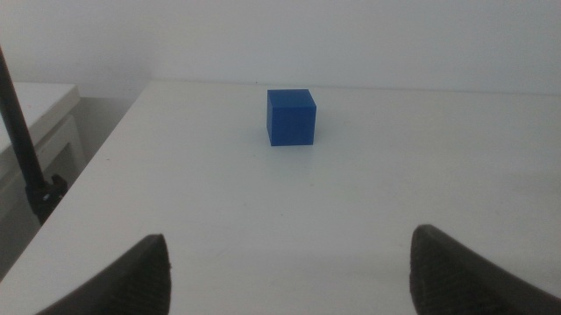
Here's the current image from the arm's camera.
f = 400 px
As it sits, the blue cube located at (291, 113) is 55 mm tall.
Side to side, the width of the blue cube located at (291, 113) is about 54 mm.
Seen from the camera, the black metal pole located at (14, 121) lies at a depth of 421 mm.
